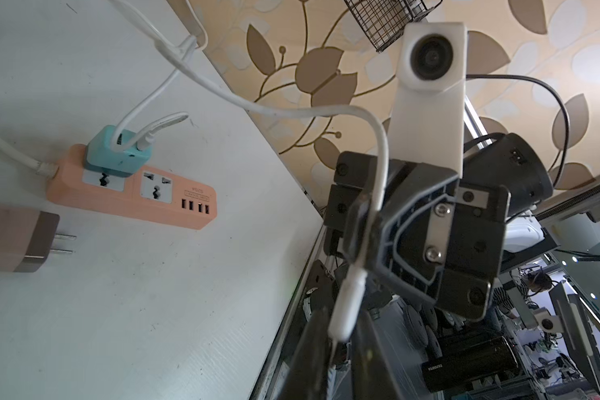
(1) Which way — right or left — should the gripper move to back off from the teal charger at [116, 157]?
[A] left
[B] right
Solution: [B] right
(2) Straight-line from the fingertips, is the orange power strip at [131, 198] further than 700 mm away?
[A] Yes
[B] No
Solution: [B] No
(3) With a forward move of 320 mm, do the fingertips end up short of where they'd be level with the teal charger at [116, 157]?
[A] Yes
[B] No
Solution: [B] No
